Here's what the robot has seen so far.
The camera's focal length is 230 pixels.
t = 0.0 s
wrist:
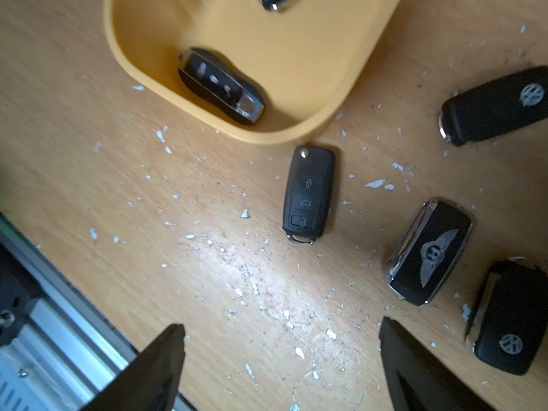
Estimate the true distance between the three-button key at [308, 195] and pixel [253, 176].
about 0.053 m
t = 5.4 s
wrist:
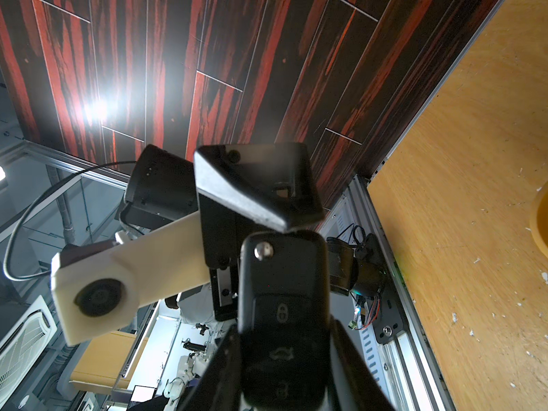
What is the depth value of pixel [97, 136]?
about 0.659 m
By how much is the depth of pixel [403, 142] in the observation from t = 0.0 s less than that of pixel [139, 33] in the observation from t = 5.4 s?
0.331 m
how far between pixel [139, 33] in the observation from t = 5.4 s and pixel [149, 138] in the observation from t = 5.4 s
about 0.234 m
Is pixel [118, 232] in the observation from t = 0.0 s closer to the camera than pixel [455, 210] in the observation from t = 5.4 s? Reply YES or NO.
YES
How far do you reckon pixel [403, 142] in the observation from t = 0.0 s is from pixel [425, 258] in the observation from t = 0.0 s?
about 0.079 m
